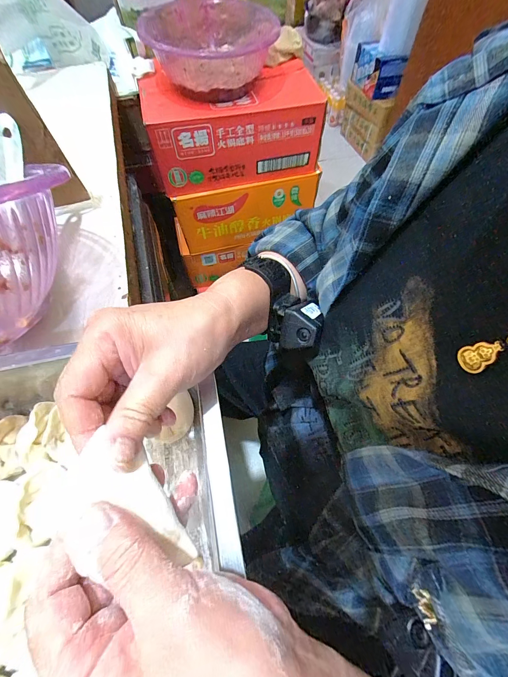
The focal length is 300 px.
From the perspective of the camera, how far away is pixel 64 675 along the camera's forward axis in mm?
115

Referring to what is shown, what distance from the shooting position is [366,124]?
1.618 metres

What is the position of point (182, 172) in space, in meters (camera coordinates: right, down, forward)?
(-0.183, -0.431, 0.755)

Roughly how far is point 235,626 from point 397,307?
18.3cm

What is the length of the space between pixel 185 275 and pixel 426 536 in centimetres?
102.9

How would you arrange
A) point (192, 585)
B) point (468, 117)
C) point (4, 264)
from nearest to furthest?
1. point (192, 585)
2. point (468, 117)
3. point (4, 264)

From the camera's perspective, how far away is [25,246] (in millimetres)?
230

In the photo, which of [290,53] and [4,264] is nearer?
[4,264]

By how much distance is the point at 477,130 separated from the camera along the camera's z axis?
0.152m

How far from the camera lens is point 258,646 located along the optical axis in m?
0.118

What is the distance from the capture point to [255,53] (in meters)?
0.610

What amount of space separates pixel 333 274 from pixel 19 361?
0.843ft

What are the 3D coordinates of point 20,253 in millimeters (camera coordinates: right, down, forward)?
(-176, -66, 227)

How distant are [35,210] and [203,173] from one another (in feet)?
2.070

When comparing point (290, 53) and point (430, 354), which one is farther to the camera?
point (290, 53)

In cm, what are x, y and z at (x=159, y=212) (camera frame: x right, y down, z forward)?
(-26.5, -35.9, 83.1)

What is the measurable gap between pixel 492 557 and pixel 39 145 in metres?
0.523

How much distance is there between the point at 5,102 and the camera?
31.3 cm

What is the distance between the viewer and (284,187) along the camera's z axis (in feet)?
2.773

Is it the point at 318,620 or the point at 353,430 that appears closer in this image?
the point at 353,430

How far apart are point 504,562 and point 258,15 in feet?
3.513

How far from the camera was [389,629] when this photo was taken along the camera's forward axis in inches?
6.65

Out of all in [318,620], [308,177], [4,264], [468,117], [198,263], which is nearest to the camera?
[468,117]
